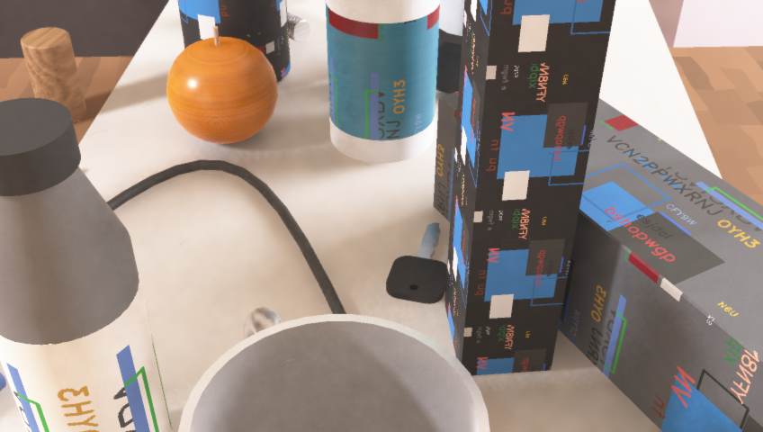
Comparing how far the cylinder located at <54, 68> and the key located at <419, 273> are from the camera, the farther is the cylinder.
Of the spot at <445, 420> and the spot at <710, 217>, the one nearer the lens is the spot at <445, 420>.
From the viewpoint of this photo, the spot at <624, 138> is 15.4 in away.
